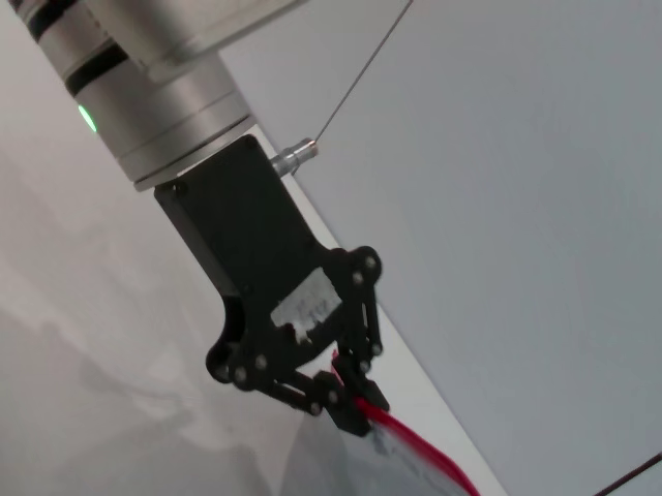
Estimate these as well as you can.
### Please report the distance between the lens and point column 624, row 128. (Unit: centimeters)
41.7 centimeters

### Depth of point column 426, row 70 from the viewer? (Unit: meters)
0.523 meters

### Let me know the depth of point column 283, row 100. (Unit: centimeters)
64.9 centimeters

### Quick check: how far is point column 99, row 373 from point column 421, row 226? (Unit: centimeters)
29.0 centimeters

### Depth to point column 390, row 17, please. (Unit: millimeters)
549 millimeters

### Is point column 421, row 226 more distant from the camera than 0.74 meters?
No

